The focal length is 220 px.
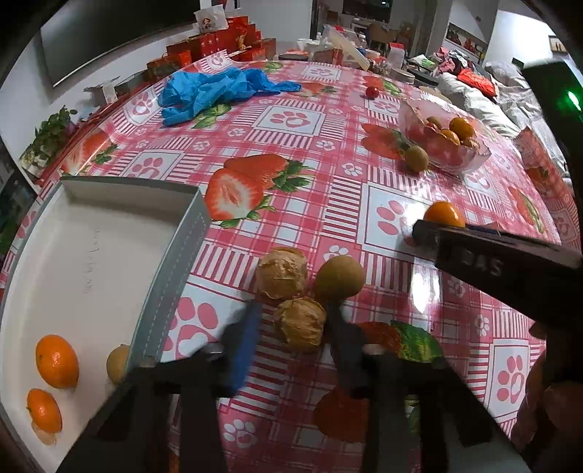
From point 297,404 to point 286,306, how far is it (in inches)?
2.21

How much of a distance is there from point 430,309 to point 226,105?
0.328 metres

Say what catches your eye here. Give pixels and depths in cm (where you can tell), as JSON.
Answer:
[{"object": "white tray", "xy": [91, 254]}, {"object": "papery husk fruit", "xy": [300, 325], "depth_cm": 10.1}]

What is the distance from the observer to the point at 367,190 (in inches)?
7.01

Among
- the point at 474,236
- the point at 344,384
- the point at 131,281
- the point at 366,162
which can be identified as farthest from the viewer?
the point at 366,162

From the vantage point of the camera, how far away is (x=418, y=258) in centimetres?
14.8

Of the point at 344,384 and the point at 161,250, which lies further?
the point at 161,250

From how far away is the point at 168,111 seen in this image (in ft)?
0.788

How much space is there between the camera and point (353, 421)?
0.310ft

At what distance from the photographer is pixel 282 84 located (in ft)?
0.933

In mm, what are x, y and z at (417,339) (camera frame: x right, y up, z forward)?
(78, -57, 119)

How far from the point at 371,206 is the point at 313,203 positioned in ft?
0.155

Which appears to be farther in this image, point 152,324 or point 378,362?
point 152,324

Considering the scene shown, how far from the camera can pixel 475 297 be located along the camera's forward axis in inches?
5.23

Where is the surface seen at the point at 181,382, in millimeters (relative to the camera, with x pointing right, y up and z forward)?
(-37, -44, 57)

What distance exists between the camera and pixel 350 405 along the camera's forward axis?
0.099m

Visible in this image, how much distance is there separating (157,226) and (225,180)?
69 mm

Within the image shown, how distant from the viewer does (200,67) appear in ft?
1.035
